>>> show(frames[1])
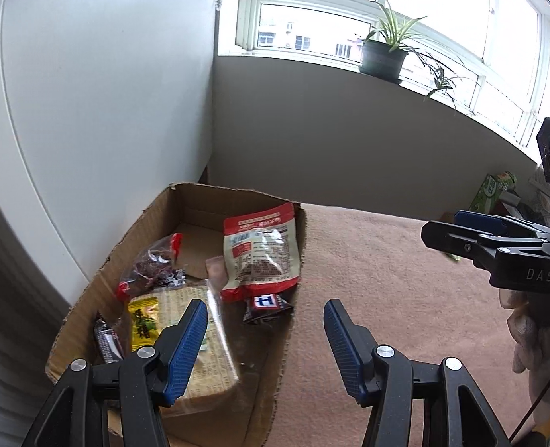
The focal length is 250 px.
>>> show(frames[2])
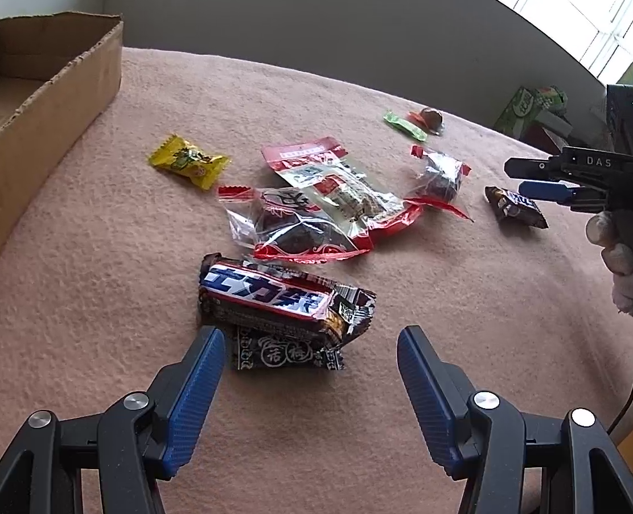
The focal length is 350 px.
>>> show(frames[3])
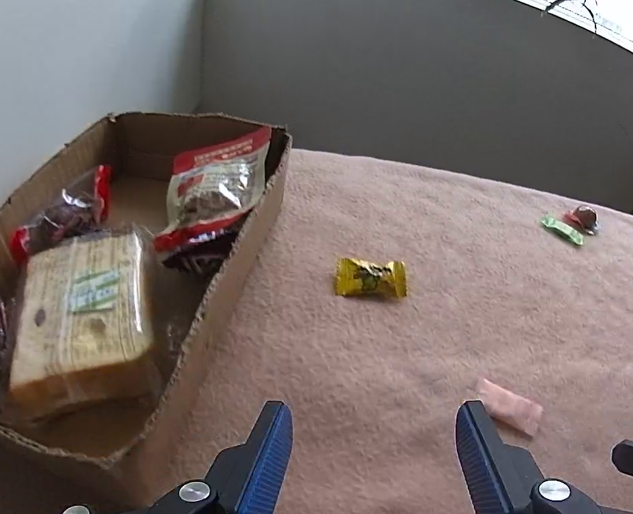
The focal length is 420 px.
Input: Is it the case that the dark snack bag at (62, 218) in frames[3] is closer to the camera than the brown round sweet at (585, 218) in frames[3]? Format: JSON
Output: {"result": true}
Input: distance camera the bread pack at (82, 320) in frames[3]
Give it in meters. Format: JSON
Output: {"result_m": 0.184}
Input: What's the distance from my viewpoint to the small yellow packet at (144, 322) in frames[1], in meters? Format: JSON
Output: {"result_m": 0.157}
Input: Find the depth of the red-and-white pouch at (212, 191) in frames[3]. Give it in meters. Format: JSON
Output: {"result_m": 0.247}
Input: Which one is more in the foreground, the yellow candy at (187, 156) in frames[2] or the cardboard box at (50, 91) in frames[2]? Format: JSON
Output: {"result": "cardboard box"}
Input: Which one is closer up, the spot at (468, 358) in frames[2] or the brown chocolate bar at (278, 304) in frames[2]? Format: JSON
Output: {"result": "brown chocolate bar at (278, 304) in frames[2]"}
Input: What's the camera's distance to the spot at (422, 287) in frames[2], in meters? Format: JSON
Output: {"result_m": 0.206}
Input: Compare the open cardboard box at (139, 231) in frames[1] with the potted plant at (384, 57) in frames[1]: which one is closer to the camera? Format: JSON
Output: {"result": "open cardboard box"}
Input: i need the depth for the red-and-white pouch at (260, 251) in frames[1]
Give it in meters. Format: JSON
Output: {"result_m": 0.220}
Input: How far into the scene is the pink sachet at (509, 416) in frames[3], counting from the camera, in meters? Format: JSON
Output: {"result_m": 0.203}
